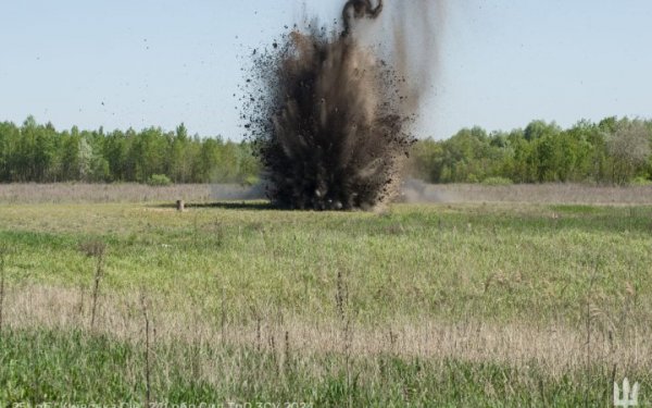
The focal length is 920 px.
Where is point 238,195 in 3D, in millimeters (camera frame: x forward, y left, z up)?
(57156, 5430, 540)

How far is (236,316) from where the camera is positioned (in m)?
17.1

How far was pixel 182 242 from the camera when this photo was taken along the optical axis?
2884 centimetres

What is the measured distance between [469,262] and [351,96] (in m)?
19.7

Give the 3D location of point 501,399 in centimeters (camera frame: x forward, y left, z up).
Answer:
(970, -185, -206)

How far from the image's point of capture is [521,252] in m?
27.5

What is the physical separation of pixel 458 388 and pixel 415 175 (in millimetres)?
56180

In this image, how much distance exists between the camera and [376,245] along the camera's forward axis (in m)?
28.6

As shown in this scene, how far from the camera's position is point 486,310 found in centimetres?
1941

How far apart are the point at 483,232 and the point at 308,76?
15.6m

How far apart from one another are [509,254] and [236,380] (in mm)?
18732

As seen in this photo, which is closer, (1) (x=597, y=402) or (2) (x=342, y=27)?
(1) (x=597, y=402)

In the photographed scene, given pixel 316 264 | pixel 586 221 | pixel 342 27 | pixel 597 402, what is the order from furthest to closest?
pixel 342 27
pixel 586 221
pixel 316 264
pixel 597 402

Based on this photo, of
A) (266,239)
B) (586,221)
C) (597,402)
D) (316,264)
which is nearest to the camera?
(597,402)

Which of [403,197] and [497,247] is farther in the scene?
[403,197]

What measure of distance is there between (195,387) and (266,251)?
18.0 m

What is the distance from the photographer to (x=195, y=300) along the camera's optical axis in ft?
64.6

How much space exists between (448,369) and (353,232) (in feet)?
69.0

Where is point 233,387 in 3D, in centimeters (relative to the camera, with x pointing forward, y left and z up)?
(941, 95, -188)

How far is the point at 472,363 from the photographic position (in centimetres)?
1147

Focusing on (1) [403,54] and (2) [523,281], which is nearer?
(2) [523,281]

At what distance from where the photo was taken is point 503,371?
1102 centimetres

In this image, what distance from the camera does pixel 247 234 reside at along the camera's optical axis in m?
30.8
